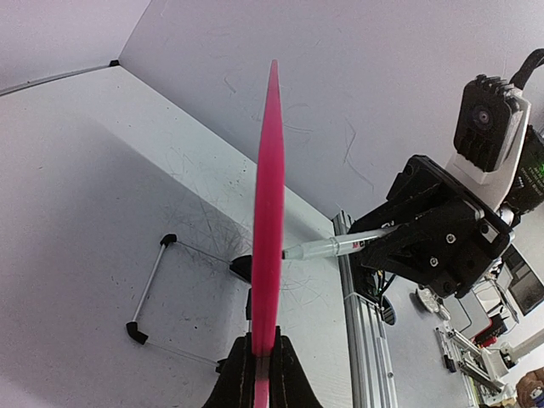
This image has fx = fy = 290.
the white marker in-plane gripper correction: 36 millimeters to the right / 7 millimeters up
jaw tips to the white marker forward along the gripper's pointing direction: 53 millimeters
